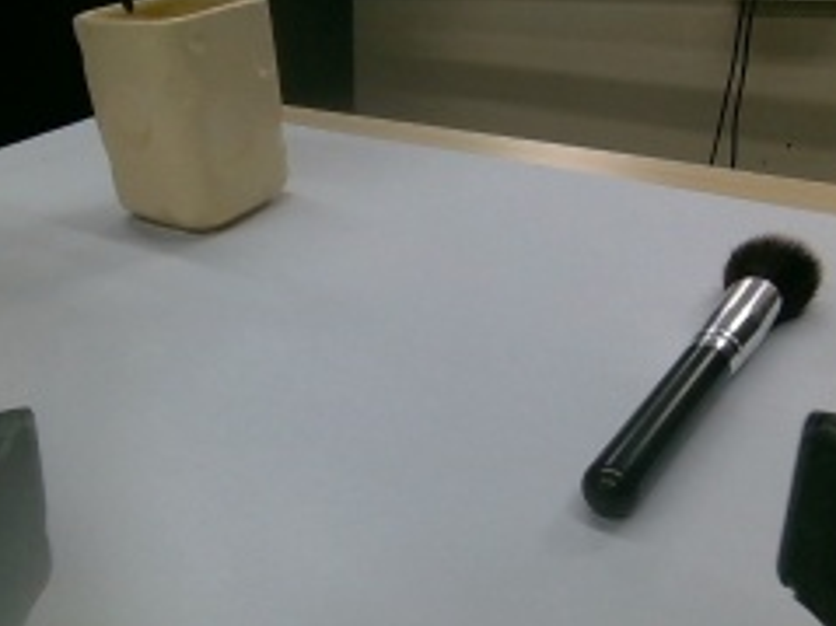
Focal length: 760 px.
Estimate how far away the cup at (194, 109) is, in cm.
40.1
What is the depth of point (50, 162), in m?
0.553
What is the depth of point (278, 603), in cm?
20.5
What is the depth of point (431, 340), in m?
0.305
